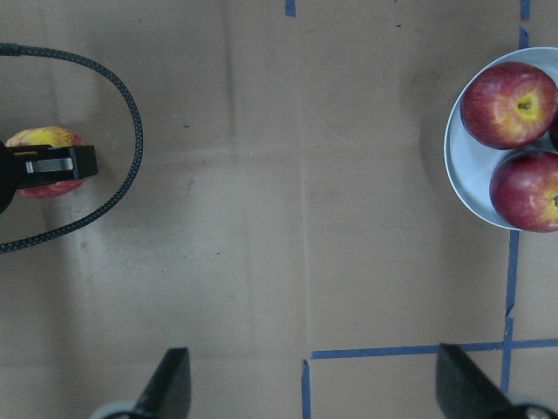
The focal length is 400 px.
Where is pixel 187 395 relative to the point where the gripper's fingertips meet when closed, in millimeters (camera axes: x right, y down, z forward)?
(-45, 7, -16)

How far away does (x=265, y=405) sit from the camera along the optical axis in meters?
0.48

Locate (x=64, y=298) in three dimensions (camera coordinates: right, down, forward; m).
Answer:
(-0.252, 0.104, 0.459)

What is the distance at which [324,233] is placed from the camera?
448mm

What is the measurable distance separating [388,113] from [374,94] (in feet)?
0.08

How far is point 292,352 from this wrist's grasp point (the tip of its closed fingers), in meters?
0.33

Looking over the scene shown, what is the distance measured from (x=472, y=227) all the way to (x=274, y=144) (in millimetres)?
239

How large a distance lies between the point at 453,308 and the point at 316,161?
0.768 ft

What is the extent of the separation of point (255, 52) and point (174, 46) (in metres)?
0.08

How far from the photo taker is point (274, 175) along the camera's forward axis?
0.44m

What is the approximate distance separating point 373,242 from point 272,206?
120mm

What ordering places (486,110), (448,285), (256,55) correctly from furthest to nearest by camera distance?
1. (448,285)
2. (256,55)
3. (486,110)

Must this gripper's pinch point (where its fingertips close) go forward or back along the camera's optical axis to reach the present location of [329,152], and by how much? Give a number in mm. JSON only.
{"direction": "forward", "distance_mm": 272}

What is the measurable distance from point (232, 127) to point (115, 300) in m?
0.24

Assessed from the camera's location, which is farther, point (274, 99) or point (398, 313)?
point (398, 313)

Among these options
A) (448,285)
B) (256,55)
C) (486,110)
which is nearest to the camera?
(486,110)

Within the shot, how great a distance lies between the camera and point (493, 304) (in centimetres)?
46.4

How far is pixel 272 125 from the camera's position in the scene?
427 mm

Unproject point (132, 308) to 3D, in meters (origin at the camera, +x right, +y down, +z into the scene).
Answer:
(-0.174, 0.117, 0.462)

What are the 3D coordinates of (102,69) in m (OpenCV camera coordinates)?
(-0.188, -0.142, 0.415)

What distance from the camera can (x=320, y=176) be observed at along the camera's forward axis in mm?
437

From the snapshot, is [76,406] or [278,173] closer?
[278,173]

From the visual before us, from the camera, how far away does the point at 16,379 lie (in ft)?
1.57

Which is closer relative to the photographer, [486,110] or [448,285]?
[486,110]

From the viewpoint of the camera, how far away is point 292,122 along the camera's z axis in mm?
426

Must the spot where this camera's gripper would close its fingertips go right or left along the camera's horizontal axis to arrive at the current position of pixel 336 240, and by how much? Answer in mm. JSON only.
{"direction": "right", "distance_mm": 48}

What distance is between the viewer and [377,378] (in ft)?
1.57
